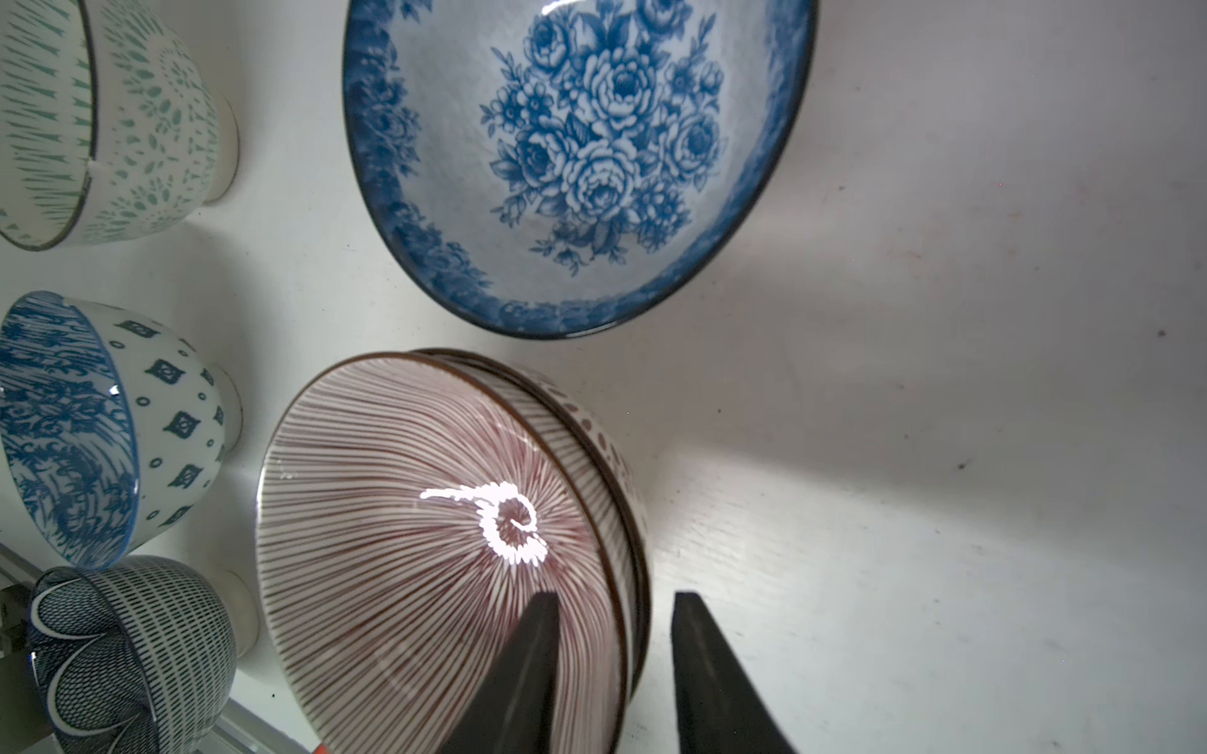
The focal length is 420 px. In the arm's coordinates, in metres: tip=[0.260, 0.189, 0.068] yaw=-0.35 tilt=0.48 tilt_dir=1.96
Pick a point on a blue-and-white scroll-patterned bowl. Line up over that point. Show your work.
Blue-and-white scroll-patterned bowl: at (567, 137)
Where the gripper would land: (665, 505)
Offset right in the image ≈ -0.032 m
Offset up in the image ≈ 0.118 m
Image right, in the arm's axes = (cos(yaw), sin(yaw)) = (cos(-0.35), sin(-0.35)) = (0.939, -0.343)
Image up, in the arm's axes = (-sin(yaw), cos(yaw)) = (0.343, 0.939)
Move = offset right · image right + offset up · image up = -0.032 · (0.939, -0.343) + 0.118 · (0.343, 0.939) = (0.010, 0.122) m
New position = tip + move = (0.260, 0.189) + (0.010, 0.122) = (0.270, 0.311) m
Length of the move = √(0.010² + 0.122²) = 0.122 m
Lined up to begin with (within 0.02 m)? 0.122 ≥ 0.02, so no
